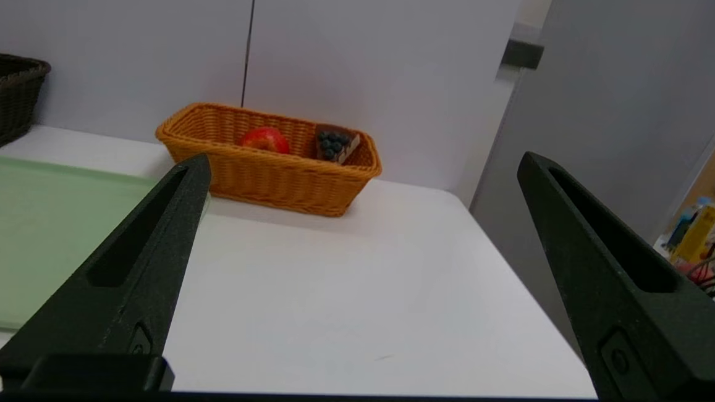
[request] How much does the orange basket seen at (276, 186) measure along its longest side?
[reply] 26.4 cm.
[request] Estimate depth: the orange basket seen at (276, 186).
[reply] 52.9 cm.
